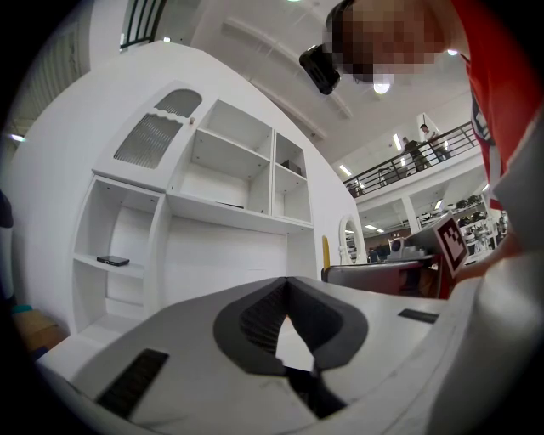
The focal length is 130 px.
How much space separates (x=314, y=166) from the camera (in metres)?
1.468

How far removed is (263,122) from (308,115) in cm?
468.6

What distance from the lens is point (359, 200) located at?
2397 mm

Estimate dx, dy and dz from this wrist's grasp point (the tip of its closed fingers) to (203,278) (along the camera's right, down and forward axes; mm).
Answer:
(-332, 231, 398)

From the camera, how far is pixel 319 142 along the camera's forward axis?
15.265ft

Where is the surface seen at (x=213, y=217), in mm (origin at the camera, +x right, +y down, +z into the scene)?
(-261, 4, 520)

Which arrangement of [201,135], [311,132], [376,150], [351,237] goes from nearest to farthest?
[201,135] < [351,237] < [376,150] < [311,132]

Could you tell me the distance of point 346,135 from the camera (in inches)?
149.87

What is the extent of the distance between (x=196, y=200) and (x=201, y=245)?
0.892 ft

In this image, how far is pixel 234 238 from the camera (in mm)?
649

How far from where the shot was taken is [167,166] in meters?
0.327

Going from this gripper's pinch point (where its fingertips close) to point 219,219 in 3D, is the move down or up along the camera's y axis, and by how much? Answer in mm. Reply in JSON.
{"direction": "up", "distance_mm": 37}

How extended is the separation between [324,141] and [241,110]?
16.453ft

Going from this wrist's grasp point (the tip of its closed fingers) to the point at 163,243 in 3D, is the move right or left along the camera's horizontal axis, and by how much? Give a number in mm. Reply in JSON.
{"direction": "left", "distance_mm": 427}

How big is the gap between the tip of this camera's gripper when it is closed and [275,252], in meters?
0.684

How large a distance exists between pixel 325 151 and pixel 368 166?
68.62 inches

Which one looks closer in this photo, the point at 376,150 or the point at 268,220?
the point at 268,220

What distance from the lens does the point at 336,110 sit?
11.738 feet

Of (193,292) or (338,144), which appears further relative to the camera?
(338,144)

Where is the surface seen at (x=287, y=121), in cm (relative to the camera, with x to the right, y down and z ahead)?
(17.1, -125.3, 145.9)

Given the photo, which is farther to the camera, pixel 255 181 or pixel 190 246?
pixel 255 181

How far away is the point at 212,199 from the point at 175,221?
21.8 cm

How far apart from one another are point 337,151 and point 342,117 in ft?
4.539

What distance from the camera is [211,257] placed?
0.556 meters

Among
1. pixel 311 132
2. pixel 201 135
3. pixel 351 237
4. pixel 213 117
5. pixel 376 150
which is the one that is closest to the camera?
pixel 201 135

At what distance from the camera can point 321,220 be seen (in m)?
1.196

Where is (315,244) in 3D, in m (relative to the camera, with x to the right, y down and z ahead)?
(0.218, 0.151, 0.656)
